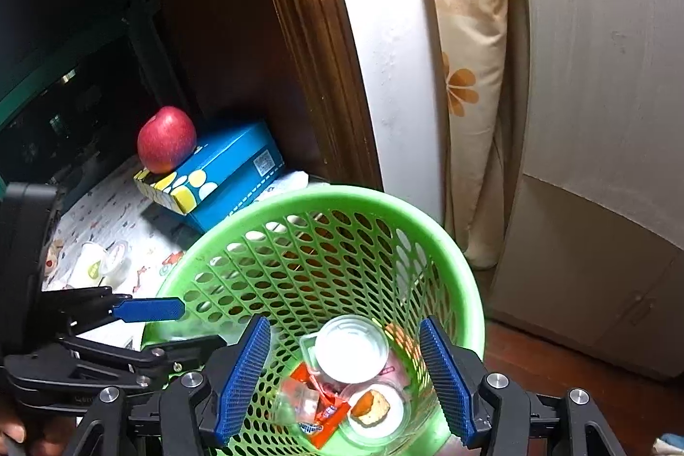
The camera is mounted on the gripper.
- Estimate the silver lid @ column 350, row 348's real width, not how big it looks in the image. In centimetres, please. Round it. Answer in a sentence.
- The physical width of the silver lid @ column 350, row 348 comes out to 9 centimetres.
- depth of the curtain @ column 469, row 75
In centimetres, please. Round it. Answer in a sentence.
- The range from the camera to the curtain @ column 469, row 75 is 44 centimetres.
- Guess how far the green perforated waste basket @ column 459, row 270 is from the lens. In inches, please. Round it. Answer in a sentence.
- In this image, the depth of the green perforated waste basket @ column 459, row 270 is roughly 8 inches.
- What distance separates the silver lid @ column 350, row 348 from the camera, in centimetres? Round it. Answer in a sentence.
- Measured from the camera, the silver lid @ column 350, row 348 is 38 centimetres away.
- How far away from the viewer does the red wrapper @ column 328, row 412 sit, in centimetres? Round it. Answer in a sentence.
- The red wrapper @ column 328, row 412 lies at roughly 33 centimetres from the camera.
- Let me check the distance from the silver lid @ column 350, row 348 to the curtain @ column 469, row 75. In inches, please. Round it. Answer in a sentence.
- The distance of the silver lid @ column 350, row 348 from the curtain @ column 469, row 75 is about 19 inches.
